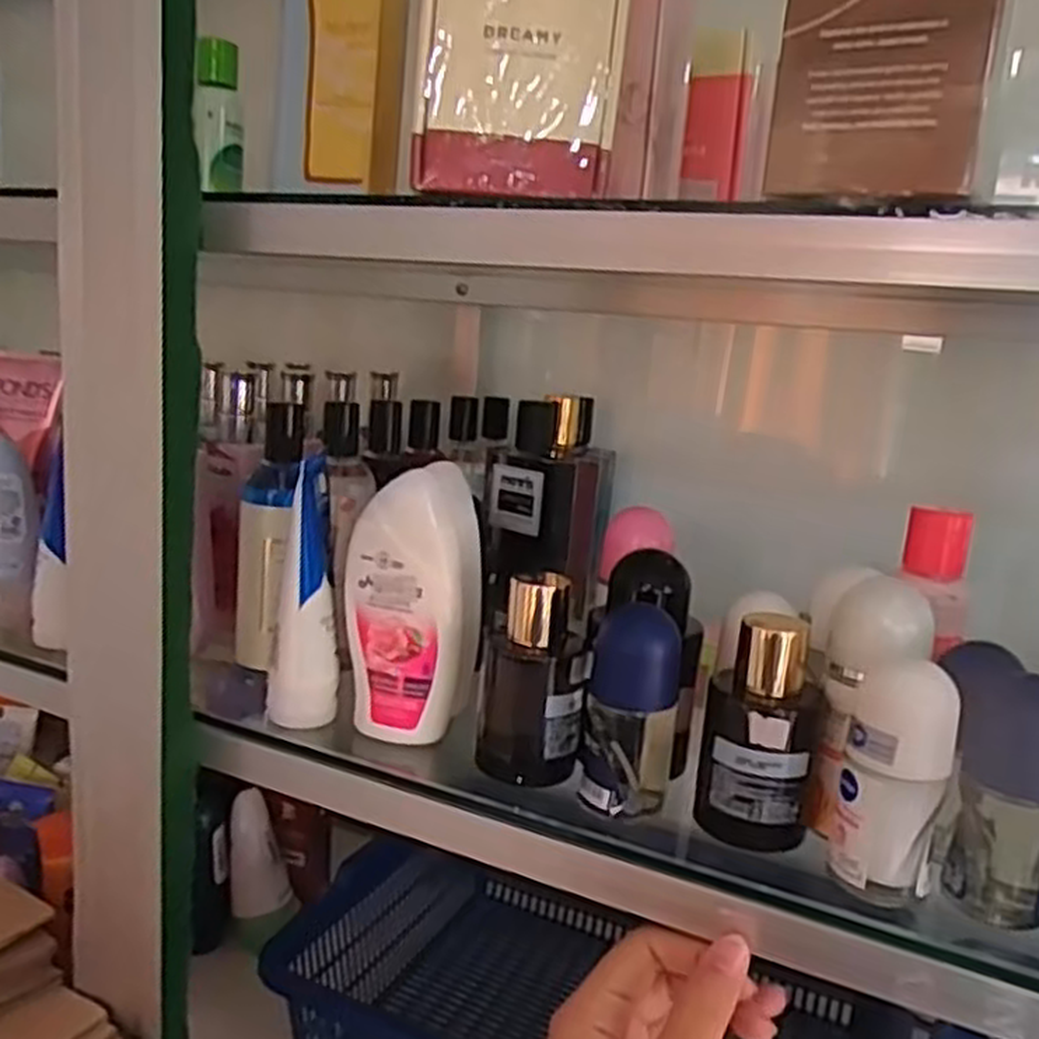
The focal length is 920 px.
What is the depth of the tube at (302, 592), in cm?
44.3
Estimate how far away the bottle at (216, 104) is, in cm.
64.4
